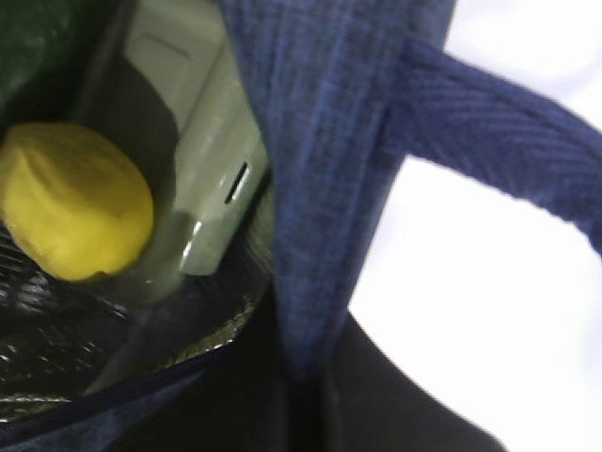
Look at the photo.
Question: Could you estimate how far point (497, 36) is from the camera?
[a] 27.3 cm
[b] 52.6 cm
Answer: [a]

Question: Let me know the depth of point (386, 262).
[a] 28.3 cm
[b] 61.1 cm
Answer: [a]

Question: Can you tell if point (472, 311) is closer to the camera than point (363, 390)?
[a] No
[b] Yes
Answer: [a]

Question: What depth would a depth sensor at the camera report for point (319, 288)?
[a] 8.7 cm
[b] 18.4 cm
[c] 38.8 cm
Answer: [a]

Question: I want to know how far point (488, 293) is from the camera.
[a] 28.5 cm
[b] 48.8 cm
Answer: [a]

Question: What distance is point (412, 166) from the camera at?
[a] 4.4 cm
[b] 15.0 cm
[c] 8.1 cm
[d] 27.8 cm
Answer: [d]

